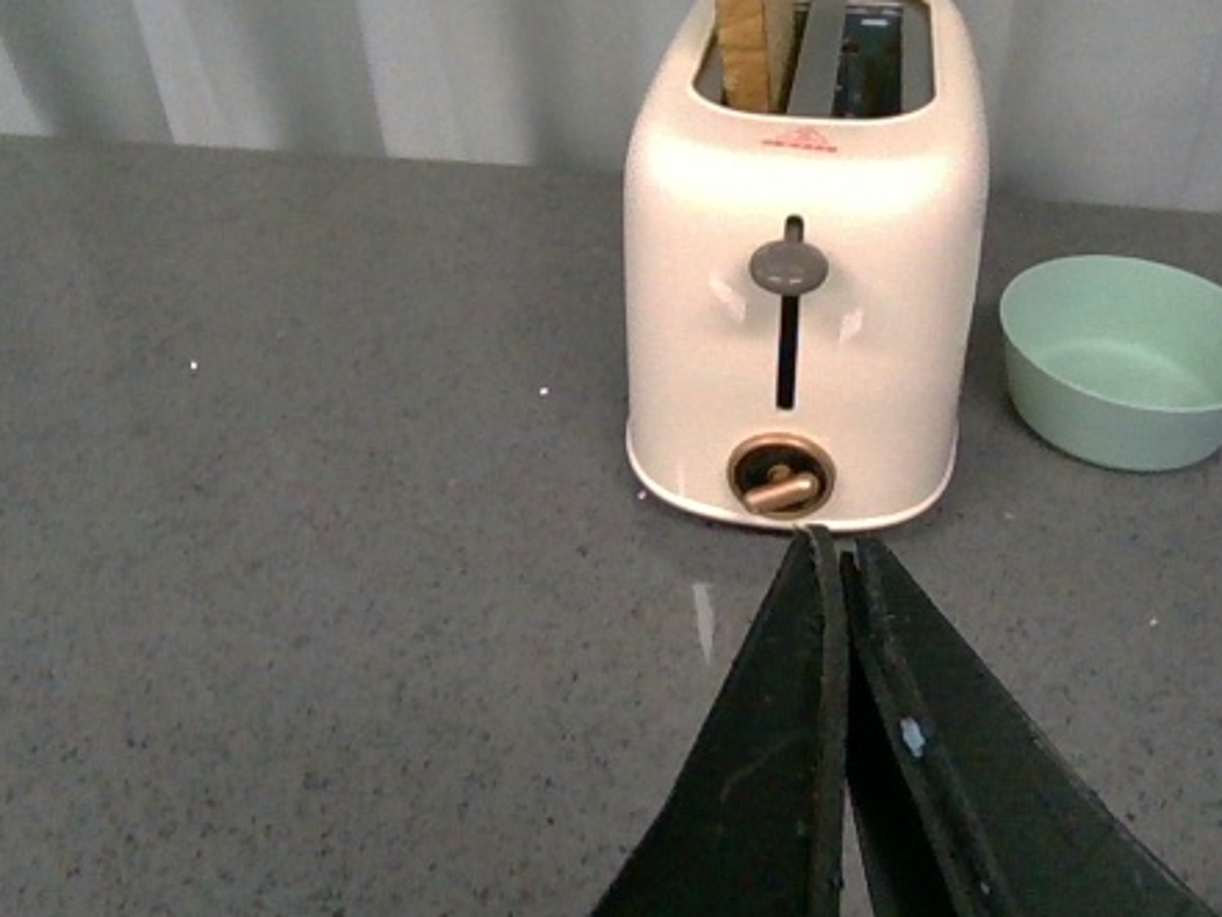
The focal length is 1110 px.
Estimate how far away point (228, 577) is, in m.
0.414
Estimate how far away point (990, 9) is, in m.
0.621
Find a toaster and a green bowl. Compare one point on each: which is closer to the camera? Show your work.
Toaster: pixel (807, 234), depth: about 34.6 cm
Green bowl: pixel (1140, 364), depth: about 53.4 cm
Depths: 34.6 < 53.4
Closer to the camera: toaster
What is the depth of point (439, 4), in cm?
65.1
